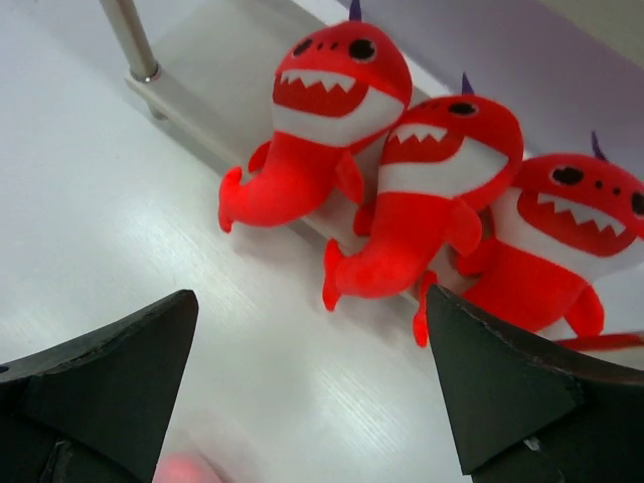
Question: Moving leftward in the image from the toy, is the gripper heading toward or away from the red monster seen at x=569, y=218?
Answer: away from

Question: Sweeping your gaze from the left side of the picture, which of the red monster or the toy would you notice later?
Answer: the red monster

